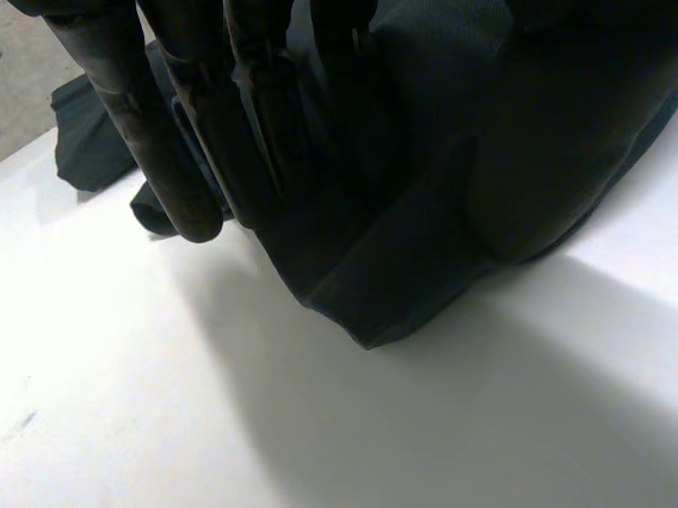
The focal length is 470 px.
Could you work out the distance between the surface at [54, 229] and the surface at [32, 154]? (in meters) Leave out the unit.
0.244

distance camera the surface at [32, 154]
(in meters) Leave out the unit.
0.584

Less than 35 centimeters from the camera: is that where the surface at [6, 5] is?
no

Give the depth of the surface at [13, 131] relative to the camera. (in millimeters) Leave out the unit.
607

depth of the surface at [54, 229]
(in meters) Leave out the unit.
0.410

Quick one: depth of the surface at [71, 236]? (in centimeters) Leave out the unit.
38.6

